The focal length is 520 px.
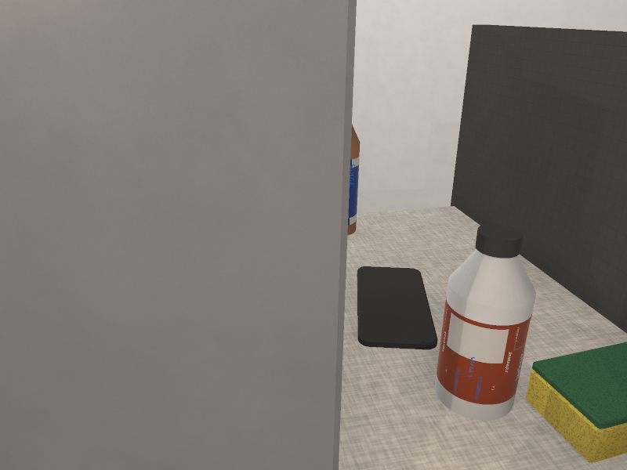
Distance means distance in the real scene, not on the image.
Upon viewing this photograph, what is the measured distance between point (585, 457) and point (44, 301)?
0.35 metres

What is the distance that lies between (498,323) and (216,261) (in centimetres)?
21.5

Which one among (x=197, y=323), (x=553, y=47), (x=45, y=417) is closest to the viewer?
(x=197, y=323)

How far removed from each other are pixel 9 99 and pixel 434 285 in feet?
1.53

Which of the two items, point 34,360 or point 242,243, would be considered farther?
point 34,360

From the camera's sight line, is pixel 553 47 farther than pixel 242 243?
Yes

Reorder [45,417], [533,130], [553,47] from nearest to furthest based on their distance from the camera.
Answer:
1. [45,417]
2. [553,47]
3. [533,130]

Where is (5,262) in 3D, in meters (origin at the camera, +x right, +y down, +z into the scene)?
(-0.135, 0.012, 0.228)

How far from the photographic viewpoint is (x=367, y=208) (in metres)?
2.76

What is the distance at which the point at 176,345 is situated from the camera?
0.25 m

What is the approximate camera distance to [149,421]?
0.867ft

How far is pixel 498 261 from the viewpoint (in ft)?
1.16

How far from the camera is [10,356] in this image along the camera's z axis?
24.8 cm

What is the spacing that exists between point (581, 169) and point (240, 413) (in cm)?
44.4

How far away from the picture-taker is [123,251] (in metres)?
0.23

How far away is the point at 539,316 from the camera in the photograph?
521mm

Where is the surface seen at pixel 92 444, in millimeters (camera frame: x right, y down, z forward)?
(-115, 109, 270)

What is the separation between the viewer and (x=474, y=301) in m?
0.35

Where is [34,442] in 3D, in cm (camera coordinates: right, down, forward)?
(-14.5, 10.8, 26.9)

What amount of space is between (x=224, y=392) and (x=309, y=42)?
168 mm

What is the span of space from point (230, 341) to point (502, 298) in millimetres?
196

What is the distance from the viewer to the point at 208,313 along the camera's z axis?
0.784 feet
